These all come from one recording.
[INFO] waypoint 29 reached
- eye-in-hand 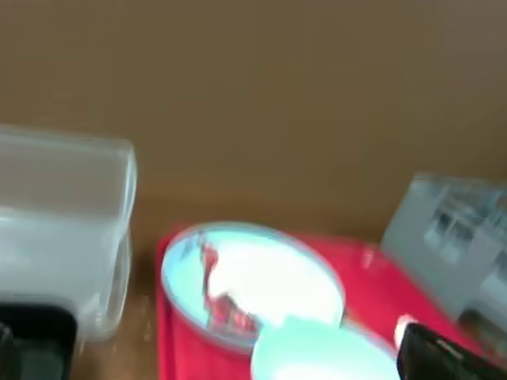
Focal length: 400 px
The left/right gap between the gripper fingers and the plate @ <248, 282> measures 4.2 centimeters to the right.
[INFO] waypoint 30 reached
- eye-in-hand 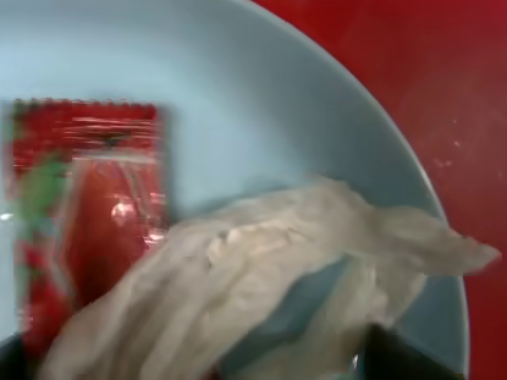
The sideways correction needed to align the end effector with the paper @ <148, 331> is 1.2 centimeters to the left.
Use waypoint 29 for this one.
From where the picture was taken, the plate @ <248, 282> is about 42.4 centimeters away.
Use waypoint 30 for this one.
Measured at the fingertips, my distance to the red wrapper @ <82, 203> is 4.4 centimeters.
